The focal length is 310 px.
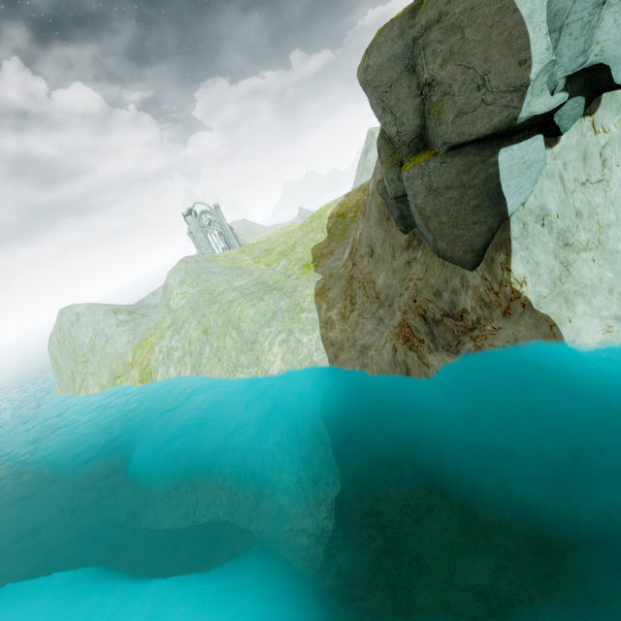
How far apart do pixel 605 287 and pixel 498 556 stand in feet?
34.9

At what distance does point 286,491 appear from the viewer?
53.2 ft

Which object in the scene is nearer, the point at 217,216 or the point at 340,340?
the point at 340,340

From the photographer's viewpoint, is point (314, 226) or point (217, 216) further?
point (217, 216)

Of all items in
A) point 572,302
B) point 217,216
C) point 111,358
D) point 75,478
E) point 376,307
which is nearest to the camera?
point 572,302

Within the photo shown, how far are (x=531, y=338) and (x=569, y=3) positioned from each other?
10.9 meters

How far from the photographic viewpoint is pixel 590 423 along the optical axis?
35.2 feet

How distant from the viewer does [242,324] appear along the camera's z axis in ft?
75.7

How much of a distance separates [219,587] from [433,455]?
31.5 ft

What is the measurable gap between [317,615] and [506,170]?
17.7 metres

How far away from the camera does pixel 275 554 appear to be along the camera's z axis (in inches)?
538

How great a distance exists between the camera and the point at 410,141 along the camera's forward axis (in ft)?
42.5

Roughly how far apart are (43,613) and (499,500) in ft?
57.7

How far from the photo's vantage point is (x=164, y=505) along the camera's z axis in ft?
67.6

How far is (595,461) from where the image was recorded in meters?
10.3

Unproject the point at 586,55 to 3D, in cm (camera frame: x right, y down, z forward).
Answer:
(858, -791, 965)

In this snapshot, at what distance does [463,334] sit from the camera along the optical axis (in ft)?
46.5

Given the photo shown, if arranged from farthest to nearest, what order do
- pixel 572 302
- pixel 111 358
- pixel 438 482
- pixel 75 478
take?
pixel 111 358 → pixel 75 478 → pixel 438 482 → pixel 572 302

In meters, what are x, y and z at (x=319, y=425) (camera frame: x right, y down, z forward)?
(0.50, 6.22, 16.80)

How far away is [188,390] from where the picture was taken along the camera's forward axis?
24719 millimetres

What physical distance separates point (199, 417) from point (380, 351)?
1439cm

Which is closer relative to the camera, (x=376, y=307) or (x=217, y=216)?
(x=376, y=307)

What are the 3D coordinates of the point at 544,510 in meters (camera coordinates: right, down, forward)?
(8.07, 6.90, 10.69)
